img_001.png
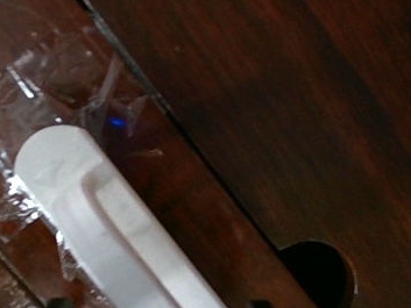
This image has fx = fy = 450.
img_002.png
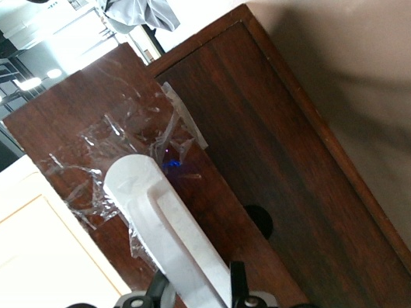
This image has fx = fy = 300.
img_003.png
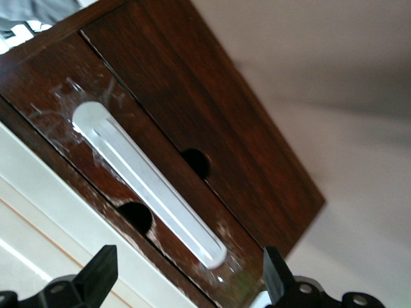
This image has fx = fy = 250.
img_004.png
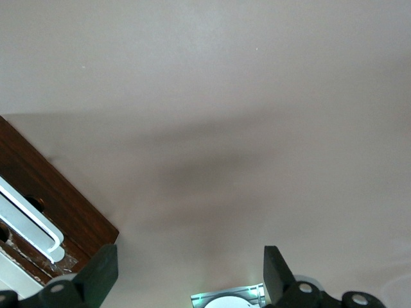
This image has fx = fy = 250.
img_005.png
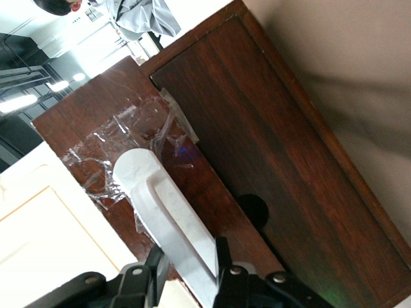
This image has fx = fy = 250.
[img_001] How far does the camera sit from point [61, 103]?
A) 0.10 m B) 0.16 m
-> B
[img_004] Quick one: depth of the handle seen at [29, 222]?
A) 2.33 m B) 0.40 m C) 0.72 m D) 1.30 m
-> B
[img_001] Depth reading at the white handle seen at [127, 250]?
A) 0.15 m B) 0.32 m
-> A
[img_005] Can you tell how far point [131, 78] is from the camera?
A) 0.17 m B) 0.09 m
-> A
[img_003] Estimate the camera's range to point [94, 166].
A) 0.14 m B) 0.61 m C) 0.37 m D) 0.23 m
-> D
